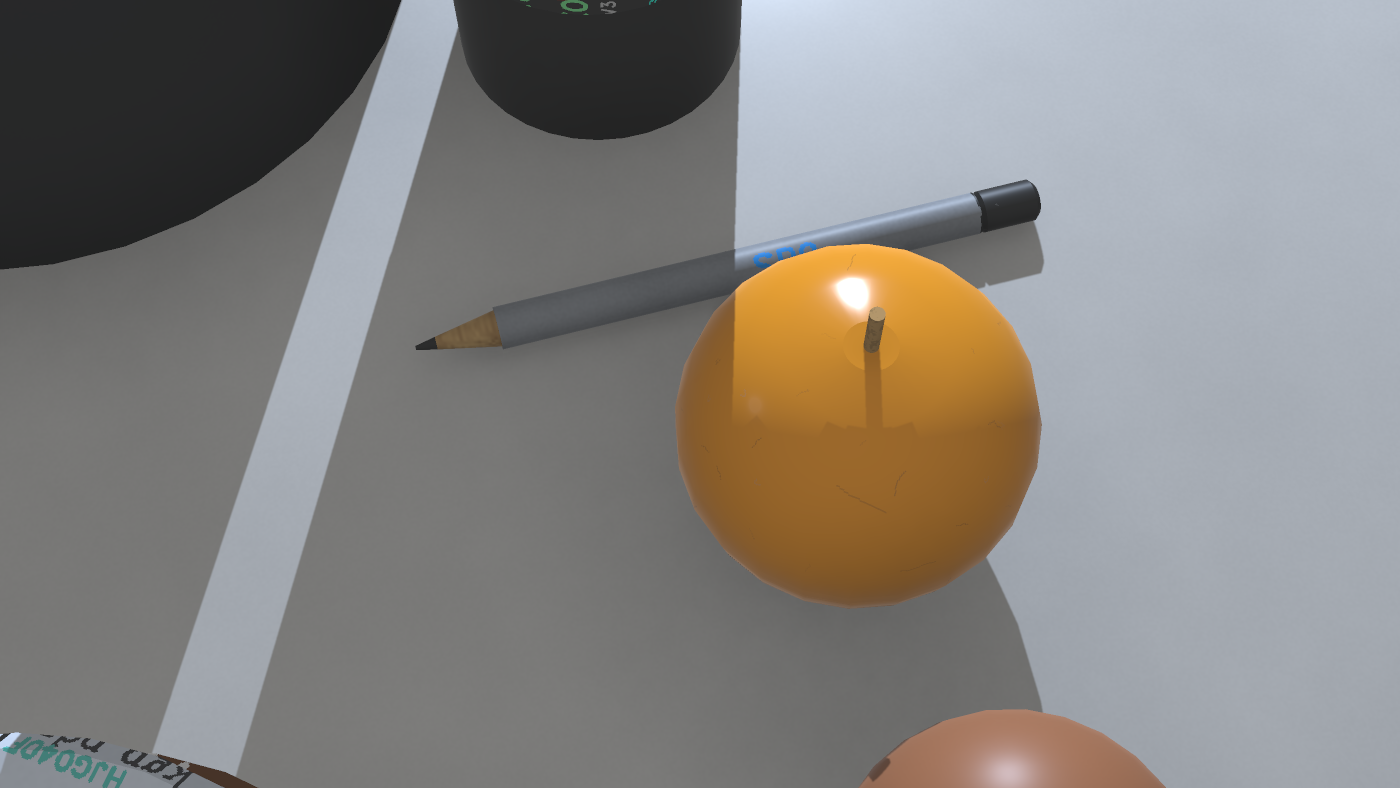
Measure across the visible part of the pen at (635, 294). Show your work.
Real size ≈ 12.5 cm
Edges: (416, 347), (1039, 198)
Size in the image = √((1039 - 416)² + (347 - 198)²) = 641 px
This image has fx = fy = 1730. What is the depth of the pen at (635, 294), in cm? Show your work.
Distance = focal length · real size / size in the image = 1730 · 12.5 / 641 = 33.7 cm
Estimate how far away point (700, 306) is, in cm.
33.9
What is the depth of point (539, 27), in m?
0.327
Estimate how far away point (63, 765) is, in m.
0.157
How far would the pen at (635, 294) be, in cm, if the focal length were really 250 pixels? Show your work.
Distance = focal length · real size / size in the image = 250 · 12.5 / 641 = 4.9 cm
